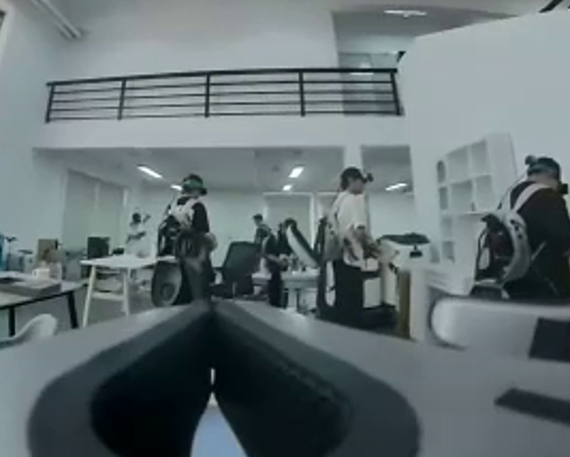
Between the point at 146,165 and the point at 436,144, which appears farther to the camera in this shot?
the point at 146,165

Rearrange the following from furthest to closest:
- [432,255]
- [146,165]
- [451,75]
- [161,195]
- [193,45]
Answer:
[161,195], [146,165], [193,45], [432,255], [451,75]

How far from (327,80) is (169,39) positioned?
9.129 ft

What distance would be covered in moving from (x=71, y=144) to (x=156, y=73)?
1879 mm

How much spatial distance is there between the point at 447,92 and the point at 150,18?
4.89m

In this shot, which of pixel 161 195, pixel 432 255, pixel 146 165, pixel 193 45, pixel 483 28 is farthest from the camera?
pixel 161 195

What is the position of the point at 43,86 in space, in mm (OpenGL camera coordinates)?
(-4231, 2378, -4249)

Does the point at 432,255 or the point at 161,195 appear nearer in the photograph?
the point at 432,255

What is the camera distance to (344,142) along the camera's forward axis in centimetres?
456.2

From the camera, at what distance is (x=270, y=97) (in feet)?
15.38

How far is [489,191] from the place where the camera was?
270.1cm

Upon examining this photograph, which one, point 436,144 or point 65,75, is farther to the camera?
point 65,75

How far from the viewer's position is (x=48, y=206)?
489.9 cm

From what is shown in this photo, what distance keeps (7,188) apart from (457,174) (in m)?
6.02

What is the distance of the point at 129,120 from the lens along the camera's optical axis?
14.376 ft

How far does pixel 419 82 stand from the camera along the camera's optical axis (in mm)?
3974

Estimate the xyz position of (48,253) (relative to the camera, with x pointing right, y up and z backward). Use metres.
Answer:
(-4.159, -0.654, -4.883)

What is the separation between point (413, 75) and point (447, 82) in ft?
2.80

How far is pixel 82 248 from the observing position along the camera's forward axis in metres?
6.23

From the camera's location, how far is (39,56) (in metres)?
3.95

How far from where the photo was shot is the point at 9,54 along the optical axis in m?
3.28

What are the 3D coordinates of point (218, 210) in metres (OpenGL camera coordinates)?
(-1.649, 0.428, -8.073)

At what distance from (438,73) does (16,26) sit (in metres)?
6.26
